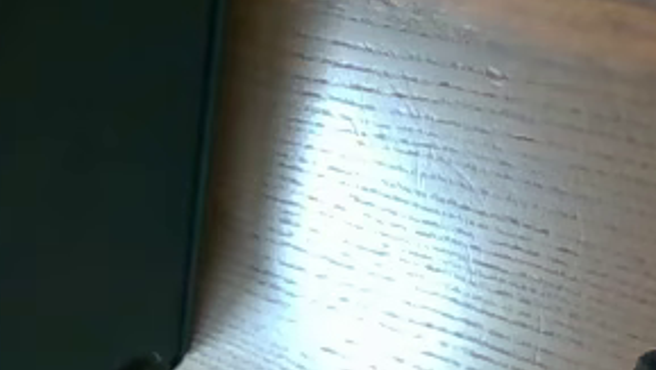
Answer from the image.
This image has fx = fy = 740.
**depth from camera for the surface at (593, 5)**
167 millimeters

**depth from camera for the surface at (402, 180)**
206 millimeters

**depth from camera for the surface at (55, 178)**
171 millimeters

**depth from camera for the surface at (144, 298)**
225 millimeters

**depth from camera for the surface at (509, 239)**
199 millimeters

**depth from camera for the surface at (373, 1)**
189 millimeters

